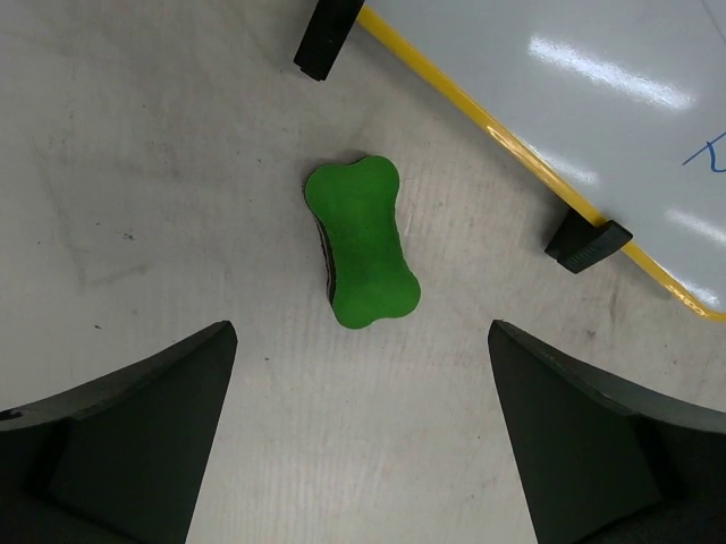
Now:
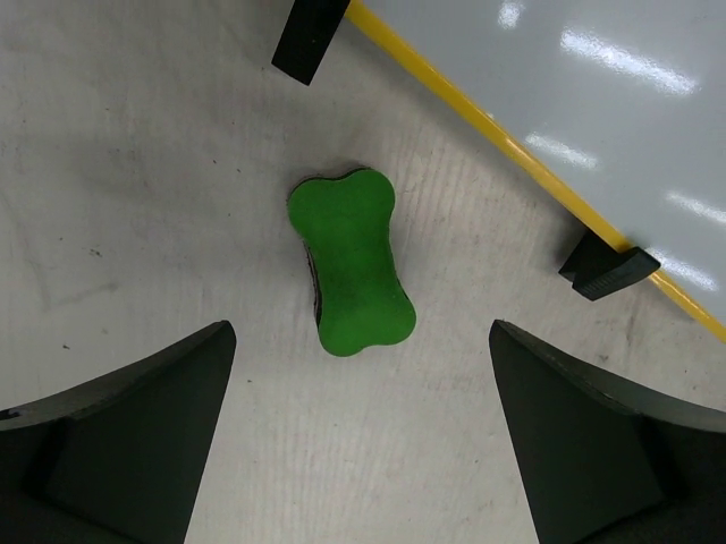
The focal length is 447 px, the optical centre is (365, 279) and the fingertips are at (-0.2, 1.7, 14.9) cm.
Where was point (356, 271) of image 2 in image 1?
[367, 248]
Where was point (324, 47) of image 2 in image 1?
[339, 47]
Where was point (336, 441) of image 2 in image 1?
[347, 418]
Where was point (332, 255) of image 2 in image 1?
[345, 233]
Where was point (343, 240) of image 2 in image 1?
[354, 219]
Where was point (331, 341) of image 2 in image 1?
[344, 315]
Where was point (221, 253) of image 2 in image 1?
[243, 236]
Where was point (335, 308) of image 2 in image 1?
[348, 283]
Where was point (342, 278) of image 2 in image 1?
[354, 255]
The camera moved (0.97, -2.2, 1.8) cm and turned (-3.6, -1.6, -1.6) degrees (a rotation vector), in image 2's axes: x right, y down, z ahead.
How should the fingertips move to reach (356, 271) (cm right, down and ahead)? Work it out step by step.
Match in image 1: (367, 248)
Lens distortion: small
Without the rotation = (367, 248) rotated by (3.6, 1.6, 1.6) degrees = (381, 220)
Disparity in y = 220 − 271 = -51 px
Pixels from centre = 220 − 279 = -59 px
Depth = (focal length × move down − pixels from centre × move ahead) ÷ disparity = (447 × (-2.2) − (-59) × 1.8) ÷ (-51) = (-983.4 − (-106.2)) ÷ (-51) = -877.2 ÷ (-51) = 17.2 cm
Right of the camera = (x − centre x) × depth ÷ focal length = (356 − 365) × 17.2 ÷ 447 = -0.3 cm
Down from the camera = (y − centre y) × depth ÷ focal length = (271 − 279) × 17.2 ÷ 447 = -0.3 cm
Offset = (right, down, depth) − fingertips = (-0.3, -0.3, 17.2) − (-0.2, 1.7, 14.9) = (-0.1, -2.0, 2.3) cm
Between the fingers? no
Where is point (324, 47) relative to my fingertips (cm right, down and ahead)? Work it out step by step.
Match in image 1: (339, 47)
Lens distortion: small
Without the rotation = (339, 47) rotated by (3.6, 1.6, 1.6) degrees = (358, 10)
Disparity in y = 10 − 47 = -37 px
Pixels from centre = 10 − 279 = -269 px
Depth = (focal length × move down − pixels from centre × move ahead) ÷ disparity = (447 × (-2.2) − (-269) × 1.8) ÷ (-37) = (-983.4 − (-484.2)) ÷ (-37) = -499.2 ÷ (-37) = 13.5 cm
Right of the camera = (x − centre x) × depth ÷ focal length = (324 − 365) × 13.5 ÷ 447 = -1.2 cm
Down from the camera = (y − centre y) × depth ÷ focal length = (47 − 279) × 13.5 ÷ 447 = -7.0 cm
Offset = (right, down, depth) − fingertips = (-1.2, -7.0, 13.5) − (-0.2, 1.7, 14.9) = (-1.0, -8.7, -1.4) cm
Between the fingers? no
